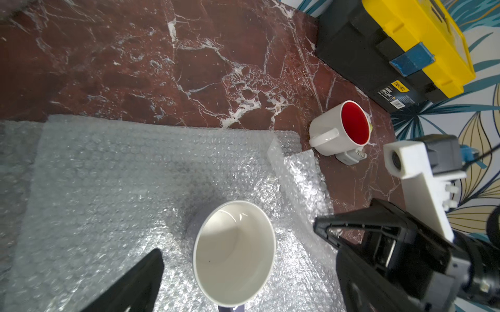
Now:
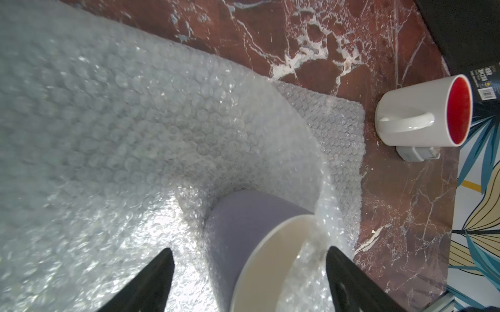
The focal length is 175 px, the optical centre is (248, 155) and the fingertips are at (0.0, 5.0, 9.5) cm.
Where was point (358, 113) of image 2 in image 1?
[292, 137]
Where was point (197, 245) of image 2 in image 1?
[182, 252]
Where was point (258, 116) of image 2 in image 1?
[216, 153]
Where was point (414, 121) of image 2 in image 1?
[326, 135]
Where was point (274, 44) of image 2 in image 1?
[220, 107]
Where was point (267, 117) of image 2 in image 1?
[222, 153]
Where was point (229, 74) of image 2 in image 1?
[191, 132]
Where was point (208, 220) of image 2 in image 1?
[187, 231]
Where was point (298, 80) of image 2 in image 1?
[241, 125]
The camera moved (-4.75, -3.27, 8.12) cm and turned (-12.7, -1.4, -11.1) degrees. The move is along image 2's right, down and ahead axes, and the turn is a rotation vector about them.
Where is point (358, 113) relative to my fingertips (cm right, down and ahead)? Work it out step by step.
In image 1: (292, 137)
Lens distortion: small
With the camera's turn undone = (292, 137) rotated by (12.7, 1.4, 11.1) degrees = (305, 106)
Disparity in x = 305 − 358 = -53 px
Pixels from centre = 305 − 248 = 57 px
Depth = (focal length × move right − pixels from centre × move ahead) / disparity = (175 × (-4.75) − 57 × 8.12) / (-53) = (-831.25 − 462.84) / (-53) = -1294.09 / (-53) = 24.4 cm
Right of the camera ≈ 15.4 cm
Down from the camera ≈ -5.5 cm
From the fingertips = (right, down, depth) − fingertips = (15.4, -5.5, 24.4) − (0.0, 5.0, 9.5) = (15.4, -10.5, 14.9) cm
Between the fingers? no
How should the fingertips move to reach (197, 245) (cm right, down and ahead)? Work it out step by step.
In image 1: (182, 252)
Lens distortion: small
With the camera's turn undone = (182, 252) rotated by (12.7, 1.4, 11.1) degrees = (180, 193)
Disparity in y = 193 − 245 = -52 px
Pixels from centre = 193 − 155 = 38 px
Depth = (focal length × move down − pixels from centre × move ahead) / disparity = (175 × (-3.27) − 38 × 8.12) / (-52) = (-572.25 − 308.56) / (-52) = -880.81 / (-52) = 16.9 cm
Right of the camera ≈ -4.9 cm
Down from the camera ≈ 8.2 cm
From the fingertips = (right, down, depth) − fingertips = (-4.9, 8.2, 16.9) − (0.0, 5.0, 9.5) = (-4.9, 3.2, 7.4) cm
Between the fingers? no
